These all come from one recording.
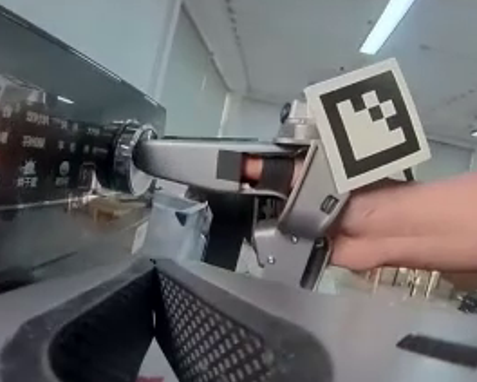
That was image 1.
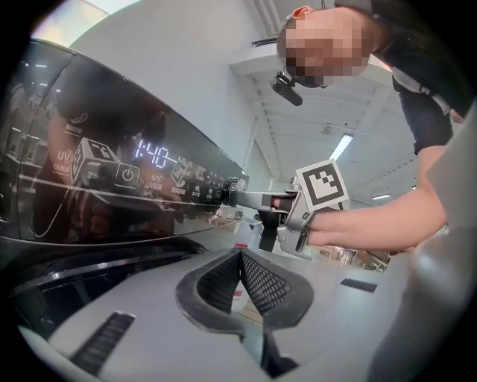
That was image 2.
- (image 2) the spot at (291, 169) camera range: 460.5 centimeters.
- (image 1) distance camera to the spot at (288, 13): 286.2 centimeters.
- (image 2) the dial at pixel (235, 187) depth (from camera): 23.2 centimeters.
